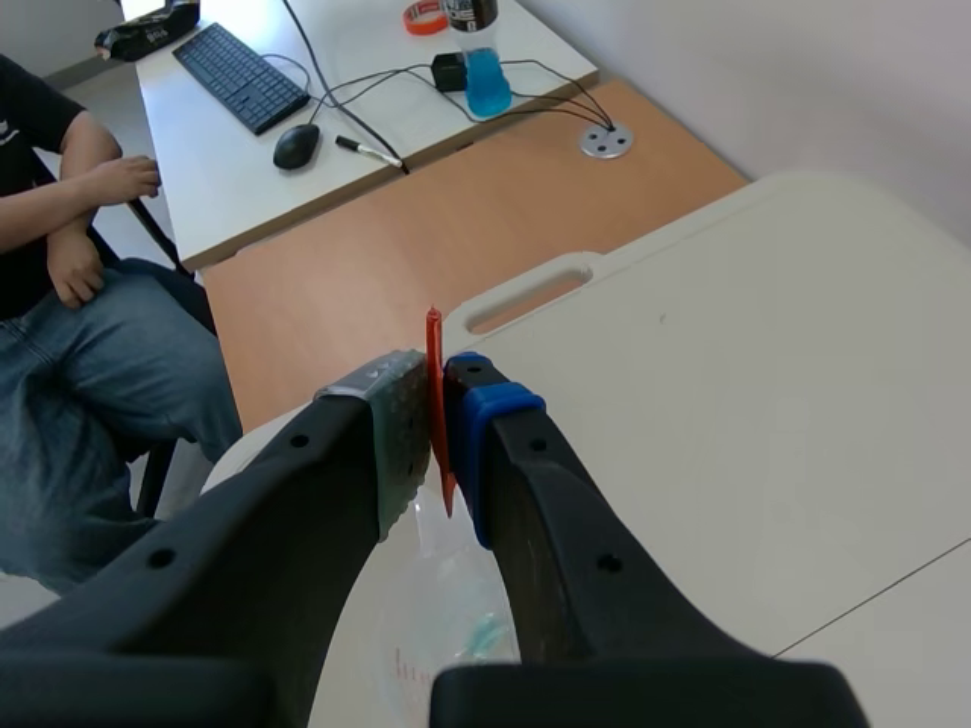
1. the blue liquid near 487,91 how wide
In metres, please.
approximately 0.060 metres
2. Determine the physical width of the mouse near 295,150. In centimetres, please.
approximately 6.0 centimetres
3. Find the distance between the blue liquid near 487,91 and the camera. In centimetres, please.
approximately 90.4 centimetres
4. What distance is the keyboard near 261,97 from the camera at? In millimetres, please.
approximately 1034 millimetres
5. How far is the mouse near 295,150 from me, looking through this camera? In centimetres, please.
approximately 92.0 centimetres
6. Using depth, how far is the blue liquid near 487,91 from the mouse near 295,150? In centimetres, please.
approximately 31.2 centimetres
